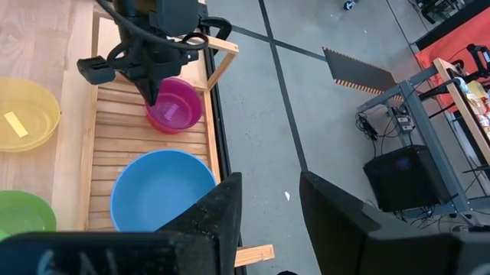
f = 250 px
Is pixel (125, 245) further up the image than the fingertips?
no

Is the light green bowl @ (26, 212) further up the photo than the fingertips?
no

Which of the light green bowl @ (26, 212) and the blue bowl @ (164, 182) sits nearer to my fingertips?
blue bowl

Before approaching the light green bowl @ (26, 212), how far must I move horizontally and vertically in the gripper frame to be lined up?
left 33.8 cm, then down 17.4 cm

